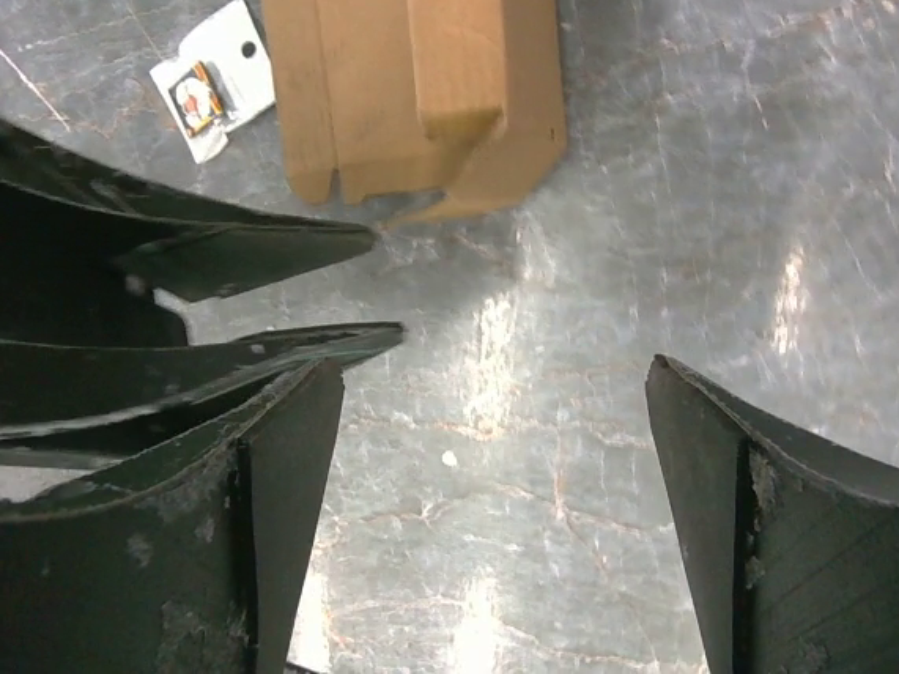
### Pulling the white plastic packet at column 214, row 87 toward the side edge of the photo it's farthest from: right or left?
right

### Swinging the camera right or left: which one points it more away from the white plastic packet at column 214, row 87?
right

